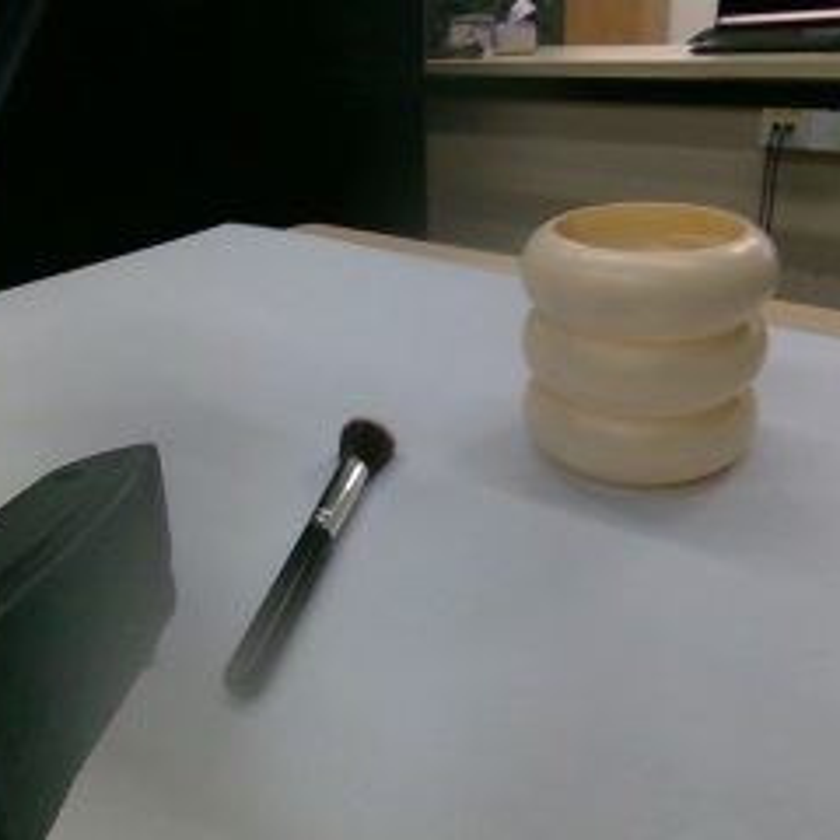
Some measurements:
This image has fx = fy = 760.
- Does the width of the cup exceed 20 cm? (yes/no)
- no
- What's the length of the vector from the brush at x=313, y=533 to the cup at x=652, y=344?
- approximately 14.6 cm
- Give me the range from the camera to the brush.
- approximately 28.6 cm
